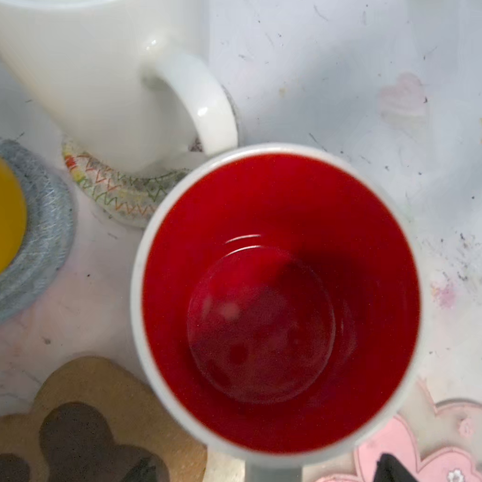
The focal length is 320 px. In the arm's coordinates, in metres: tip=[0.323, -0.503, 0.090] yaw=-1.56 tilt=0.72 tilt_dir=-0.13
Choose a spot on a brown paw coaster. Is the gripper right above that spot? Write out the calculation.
Brown paw coaster: at (70, 447)
Where the gripper would land: (261, 470)
Offset right in the image ≈ -0.084 m
Offset up in the image ≈ -0.006 m (measured in the arm's xy plane; from this camera angle, the point appears above the landing spot)
Image right, in the arm's axes = (cos(yaw), sin(yaw)) = (cos(-1.56), sin(-1.56)) = (0.011, -1.000)
Image up, in the arm's axes = (-sin(yaw), cos(yaw)) = (1.000, 0.011)
Move = offset right * image right + offset up * image up = -0.084 * (0.011, -1.000) + (-0.006) * (1.000, 0.011) = (-0.007, 0.084) m
Target = tip + move = (0.323, -0.503) + (-0.007, 0.084) = (0.316, -0.419) m
Length of the move = sqrt((-0.007)^2 + 0.084^2) = 0.084 m
Lined up (within 0.02 m)? 0.084 >= 0.02, so no
